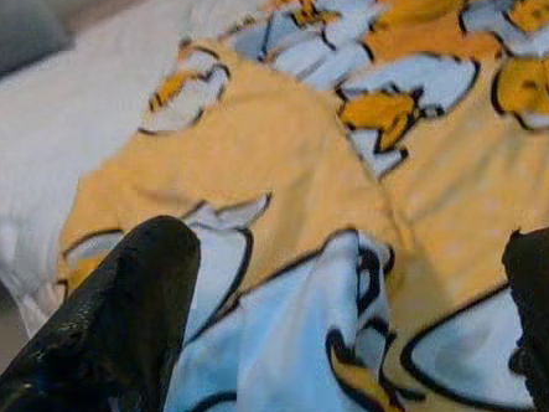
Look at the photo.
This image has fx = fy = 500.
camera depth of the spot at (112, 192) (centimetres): 47.1
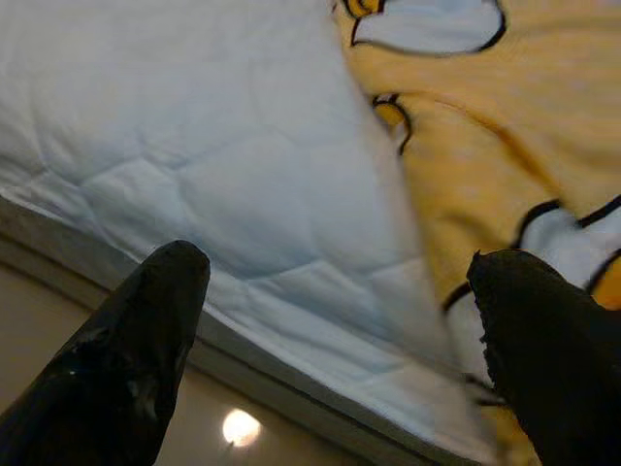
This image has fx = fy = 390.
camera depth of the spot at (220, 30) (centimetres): 39.9
